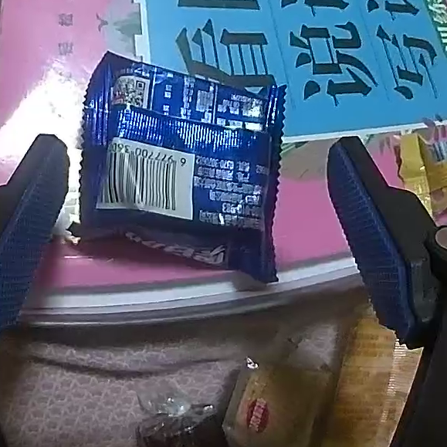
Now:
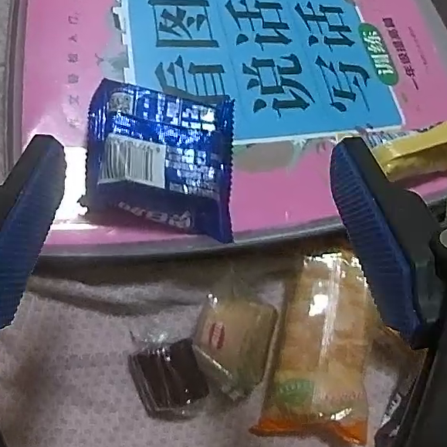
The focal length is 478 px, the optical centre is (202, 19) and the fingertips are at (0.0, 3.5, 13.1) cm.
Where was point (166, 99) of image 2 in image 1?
[195, 87]
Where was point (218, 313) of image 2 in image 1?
[260, 387]
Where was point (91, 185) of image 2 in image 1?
[87, 209]
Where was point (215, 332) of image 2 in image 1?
[256, 411]
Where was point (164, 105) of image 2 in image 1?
[193, 95]
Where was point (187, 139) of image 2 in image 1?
[223, 144]
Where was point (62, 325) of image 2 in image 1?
[48, 396]
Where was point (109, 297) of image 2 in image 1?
[111, 364]
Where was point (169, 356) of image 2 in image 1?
[193, 440]
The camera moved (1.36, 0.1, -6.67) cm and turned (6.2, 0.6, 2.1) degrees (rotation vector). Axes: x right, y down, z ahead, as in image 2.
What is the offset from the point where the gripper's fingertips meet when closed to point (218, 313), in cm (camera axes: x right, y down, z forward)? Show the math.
In image 1: (260, 387)
Lens distortion: too large to triangulate
Depth by eye ≈ 16.5 cm
Right of the camera ≈ 0.7 cm
Down from the camera ≈ 11.8 cm
Offset = (right, down, depth) - fingertips = (0.7, 11.8, 16.5) - (0.0, 3.5, 13.1) = (0.7, 8.3, 3.4) cm
Between the fingers? no
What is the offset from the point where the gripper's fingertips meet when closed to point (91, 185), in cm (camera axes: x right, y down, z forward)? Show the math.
In image 1: (87, 209)
Lens distortion: significant, but it mostly cancels in the depth
Corrected for the turn = (87, 209) rotated by (-6.2, -0.6, -2.1) degrees = (84, 277)
Disparity in y = 277 - 185 = 92 px
Pixels from centre = 277 - 19 = 258 px
Depth = (focal length · move down - pixels from centre · move ahead) / disparity = (478 · 0.1 - 258 · (-6.67)) / 92 = (47.8 - (-1720.86)) / 92 = 1768.66 / 92 = 19.2 cm
Right of the camera ≈ -4.8 cm
Down from the camera ≈ 7.1 cm
Offset = (right, down, depth) - fingertips = (-4.8, 7.1, 19.2) - (0.0, 3.5, 13.1) = (-4.8, 3.6, 6.1) cm
Between the fingers? no
